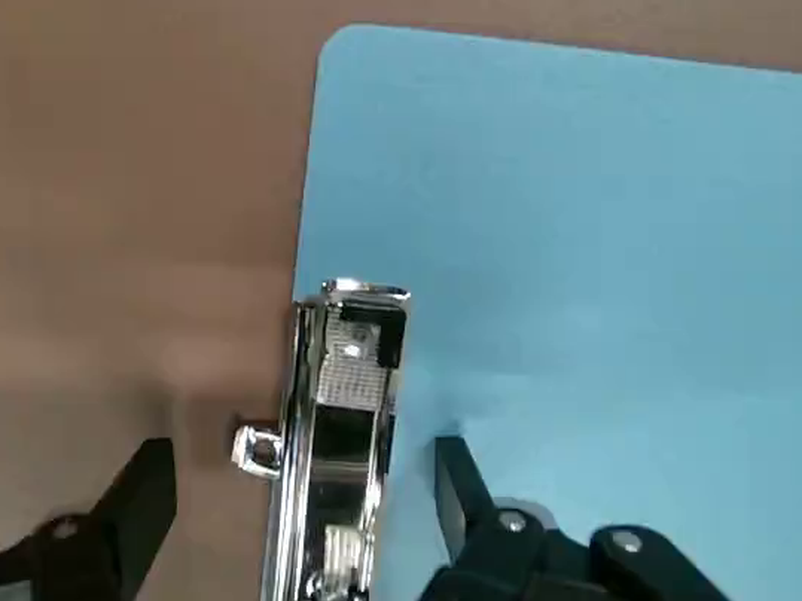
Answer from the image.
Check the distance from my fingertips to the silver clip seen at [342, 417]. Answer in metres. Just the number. 0.022
